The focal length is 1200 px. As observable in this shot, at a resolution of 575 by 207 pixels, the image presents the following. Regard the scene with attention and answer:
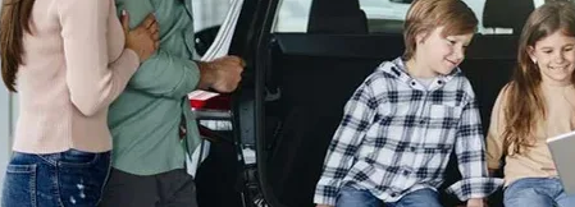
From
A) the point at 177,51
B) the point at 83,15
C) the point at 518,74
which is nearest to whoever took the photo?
the point at 83,15

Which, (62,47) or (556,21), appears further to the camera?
(556,21)

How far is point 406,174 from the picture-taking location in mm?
2662

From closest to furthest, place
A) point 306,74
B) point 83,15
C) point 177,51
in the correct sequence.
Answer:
point 83,15 < point 177,51 < point 306,74

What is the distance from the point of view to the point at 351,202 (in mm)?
2592

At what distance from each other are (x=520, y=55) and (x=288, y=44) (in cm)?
80

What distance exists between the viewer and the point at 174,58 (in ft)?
7.21

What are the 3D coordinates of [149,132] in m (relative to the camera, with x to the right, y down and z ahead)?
(-0.25, 0.05, 2.22)

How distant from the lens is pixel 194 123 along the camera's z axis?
2.40 m

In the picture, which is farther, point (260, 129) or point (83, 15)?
point (260, 129)

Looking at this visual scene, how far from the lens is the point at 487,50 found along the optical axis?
10.4ft

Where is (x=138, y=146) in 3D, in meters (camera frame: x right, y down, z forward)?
(-0.26, 0.08, 2.22)

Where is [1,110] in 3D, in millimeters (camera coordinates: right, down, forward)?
(-1258, 28, 5569)

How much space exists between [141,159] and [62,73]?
28 centimetres

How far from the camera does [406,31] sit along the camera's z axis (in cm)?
273

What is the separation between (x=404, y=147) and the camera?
8.84 ft

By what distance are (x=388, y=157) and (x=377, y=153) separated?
27 mm

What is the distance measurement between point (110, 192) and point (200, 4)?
29.5 ft

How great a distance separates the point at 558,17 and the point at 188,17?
897mm

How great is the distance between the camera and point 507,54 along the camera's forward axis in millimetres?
3188

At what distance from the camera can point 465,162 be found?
107 inches

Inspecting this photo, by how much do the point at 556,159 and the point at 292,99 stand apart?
148 centimetres

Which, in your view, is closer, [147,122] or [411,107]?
[147,122]
